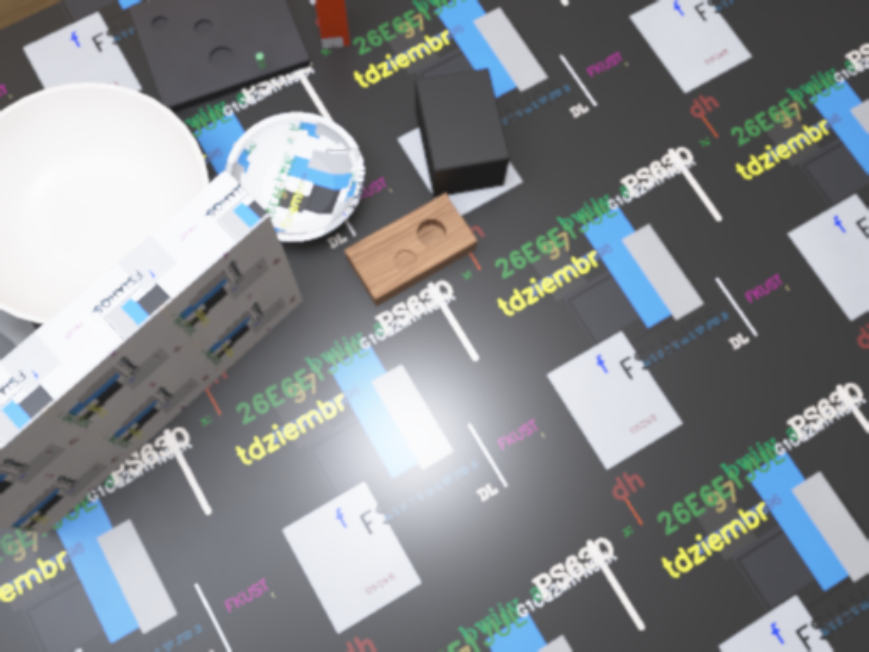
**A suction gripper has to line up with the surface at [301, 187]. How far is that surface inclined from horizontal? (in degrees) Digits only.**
0

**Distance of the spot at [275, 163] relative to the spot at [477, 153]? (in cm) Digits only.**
15.1

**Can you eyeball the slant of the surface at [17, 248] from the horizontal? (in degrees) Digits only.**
34

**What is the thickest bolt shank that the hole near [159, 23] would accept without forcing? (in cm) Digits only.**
1.2

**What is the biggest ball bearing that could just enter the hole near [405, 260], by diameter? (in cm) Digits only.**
1.6

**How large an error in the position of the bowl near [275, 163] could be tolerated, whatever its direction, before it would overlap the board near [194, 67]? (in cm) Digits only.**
4.7

